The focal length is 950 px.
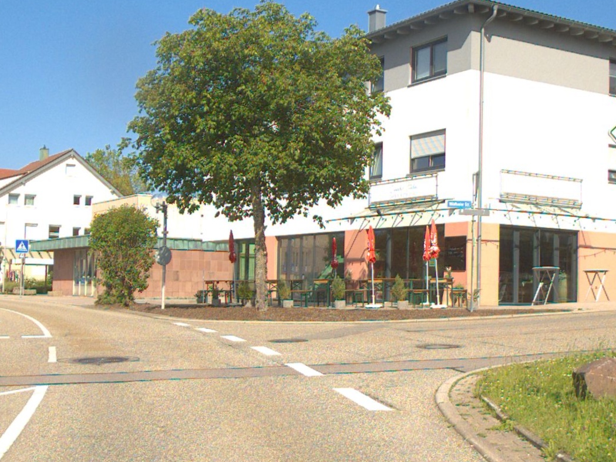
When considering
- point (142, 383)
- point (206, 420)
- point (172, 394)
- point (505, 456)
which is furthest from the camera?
point (142, 383)

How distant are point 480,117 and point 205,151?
30.1ft

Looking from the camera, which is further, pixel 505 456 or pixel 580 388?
pixel 580 388

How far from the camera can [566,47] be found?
31704 mm

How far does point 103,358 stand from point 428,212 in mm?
16834

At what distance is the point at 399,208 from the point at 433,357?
55.3ft

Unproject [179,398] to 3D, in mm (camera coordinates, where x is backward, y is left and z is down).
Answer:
(-10991, 1497, 1865)

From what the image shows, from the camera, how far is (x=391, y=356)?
15.6m

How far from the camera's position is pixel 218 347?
17826 millimetres

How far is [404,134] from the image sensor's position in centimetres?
3205

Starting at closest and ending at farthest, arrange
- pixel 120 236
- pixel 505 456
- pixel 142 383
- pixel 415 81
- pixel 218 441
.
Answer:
1. pixel 505 456
2. pixel 218 441
3. pixel 142 383
4. pixel 415 81
5. pixel 120 236

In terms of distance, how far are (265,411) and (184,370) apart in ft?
13.7

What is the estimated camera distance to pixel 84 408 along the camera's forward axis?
33.8ft

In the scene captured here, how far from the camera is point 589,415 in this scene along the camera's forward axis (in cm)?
764

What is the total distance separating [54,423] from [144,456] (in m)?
1.89

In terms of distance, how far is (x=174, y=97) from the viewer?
2444cm

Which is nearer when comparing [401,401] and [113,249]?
[401,401]

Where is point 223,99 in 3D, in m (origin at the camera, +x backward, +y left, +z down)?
(-25.75, 2.30, -3.39)

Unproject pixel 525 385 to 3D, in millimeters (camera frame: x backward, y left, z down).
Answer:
(-10234, -2346, 1591)

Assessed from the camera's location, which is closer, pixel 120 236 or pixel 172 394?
pixel 172 394

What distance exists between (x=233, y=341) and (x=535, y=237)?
49.0 feet

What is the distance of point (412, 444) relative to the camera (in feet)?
26.4

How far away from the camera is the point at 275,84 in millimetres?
24545
